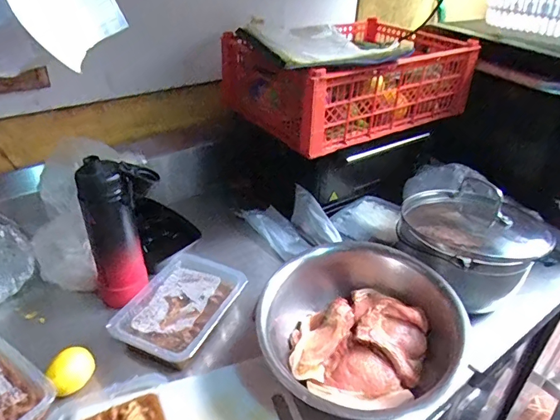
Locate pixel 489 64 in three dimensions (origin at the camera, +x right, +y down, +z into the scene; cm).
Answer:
(37.1, -25.8, 77.3)

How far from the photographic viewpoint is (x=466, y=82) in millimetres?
876

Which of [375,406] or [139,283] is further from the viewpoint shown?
[139,283]

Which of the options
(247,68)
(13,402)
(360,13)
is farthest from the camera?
(360,13)

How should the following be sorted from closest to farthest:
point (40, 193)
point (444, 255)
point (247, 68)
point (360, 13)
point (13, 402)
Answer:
point (13, 402), point (444, 255), point (40, 193), point (247, 68), point (360, 13)

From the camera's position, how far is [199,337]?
0.614 m

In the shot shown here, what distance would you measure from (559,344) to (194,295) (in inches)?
49.71

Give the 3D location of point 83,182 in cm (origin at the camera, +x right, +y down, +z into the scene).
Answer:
(-26.9, -3.7, 59.8)

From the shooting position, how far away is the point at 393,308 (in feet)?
2.044

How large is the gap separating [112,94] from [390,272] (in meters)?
0.584

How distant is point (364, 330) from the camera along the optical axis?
1.921 feet

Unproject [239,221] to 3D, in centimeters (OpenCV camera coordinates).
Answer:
(-8.2, 2.3, 89.4)

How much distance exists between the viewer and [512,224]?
65.9 cm

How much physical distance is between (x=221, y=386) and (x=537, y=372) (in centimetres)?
131.2

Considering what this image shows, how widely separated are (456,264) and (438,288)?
0.182ft

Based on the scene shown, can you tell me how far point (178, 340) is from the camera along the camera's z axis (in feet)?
1.992

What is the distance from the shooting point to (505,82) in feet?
2.648

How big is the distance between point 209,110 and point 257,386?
1.812 feet

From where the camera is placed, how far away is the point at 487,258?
62.3cm

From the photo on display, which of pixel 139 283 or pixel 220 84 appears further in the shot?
pixel 220 84

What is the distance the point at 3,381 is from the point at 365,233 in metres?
0.612

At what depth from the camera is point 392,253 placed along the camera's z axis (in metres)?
0.657

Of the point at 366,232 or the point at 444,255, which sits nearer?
the point at 444,255
